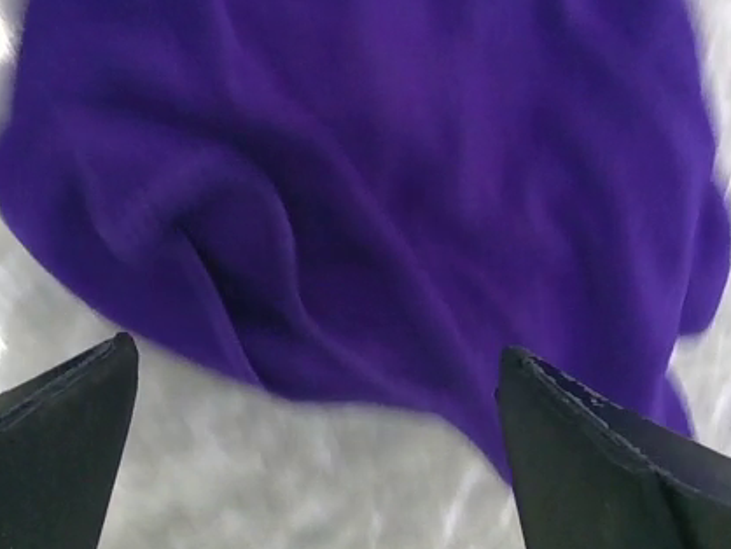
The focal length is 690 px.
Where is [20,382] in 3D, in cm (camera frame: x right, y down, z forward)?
(-11.5, 3.6, 22.2)

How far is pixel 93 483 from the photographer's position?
12.3 centimetres

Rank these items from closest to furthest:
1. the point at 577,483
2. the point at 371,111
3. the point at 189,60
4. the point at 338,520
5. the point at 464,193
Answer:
the point at 577,483
the point at 189,60
the point at 371,111
the point at 464,193
the point at 338,520

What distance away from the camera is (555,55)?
0.864 ft

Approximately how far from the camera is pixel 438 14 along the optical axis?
0.241 metres

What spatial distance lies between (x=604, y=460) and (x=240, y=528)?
0.678 feet

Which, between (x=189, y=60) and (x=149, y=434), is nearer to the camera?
(x=189, y=60)

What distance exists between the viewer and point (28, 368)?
8.75 inches

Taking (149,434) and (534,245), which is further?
(534,245)

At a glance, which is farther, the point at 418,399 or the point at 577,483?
the point at 418,399

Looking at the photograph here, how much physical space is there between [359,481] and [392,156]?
0.436ft

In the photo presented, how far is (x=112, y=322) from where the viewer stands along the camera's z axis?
0.229 metres

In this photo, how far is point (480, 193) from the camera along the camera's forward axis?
0.264 meters

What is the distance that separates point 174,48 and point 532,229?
0.494 feet

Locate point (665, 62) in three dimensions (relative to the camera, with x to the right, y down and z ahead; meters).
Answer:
(0.121, -0.086, 0.278)

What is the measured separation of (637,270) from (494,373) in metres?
0.070

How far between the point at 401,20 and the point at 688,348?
215mm

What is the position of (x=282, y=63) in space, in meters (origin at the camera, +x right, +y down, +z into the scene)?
(-0.027, -0.069, 0.224)

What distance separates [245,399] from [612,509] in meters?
0.184

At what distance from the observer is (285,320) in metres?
0.230

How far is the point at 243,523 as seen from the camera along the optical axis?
266 mm

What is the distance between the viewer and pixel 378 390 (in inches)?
10.10

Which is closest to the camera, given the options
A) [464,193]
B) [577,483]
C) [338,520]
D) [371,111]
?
[577,483]
